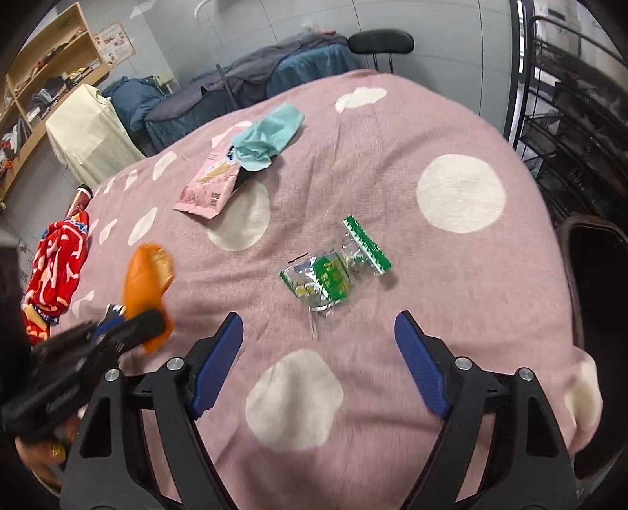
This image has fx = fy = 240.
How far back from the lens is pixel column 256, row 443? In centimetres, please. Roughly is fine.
10 cm
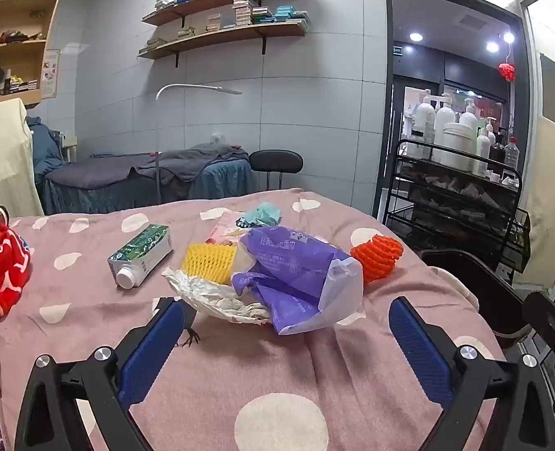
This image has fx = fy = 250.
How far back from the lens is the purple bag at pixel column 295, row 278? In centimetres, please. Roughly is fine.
21 cm
